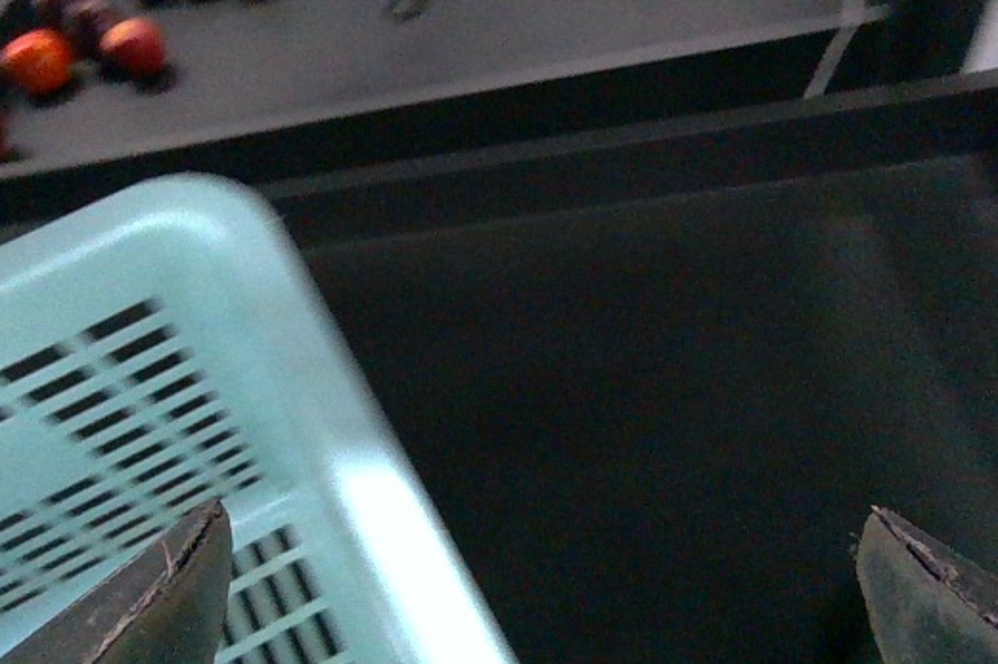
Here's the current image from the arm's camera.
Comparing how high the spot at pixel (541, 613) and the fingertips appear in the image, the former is lower.
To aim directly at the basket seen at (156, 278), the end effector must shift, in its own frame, down.
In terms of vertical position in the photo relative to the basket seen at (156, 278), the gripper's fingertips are further down.
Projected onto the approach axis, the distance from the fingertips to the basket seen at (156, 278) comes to 14.9 cm.
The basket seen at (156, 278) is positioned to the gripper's left.
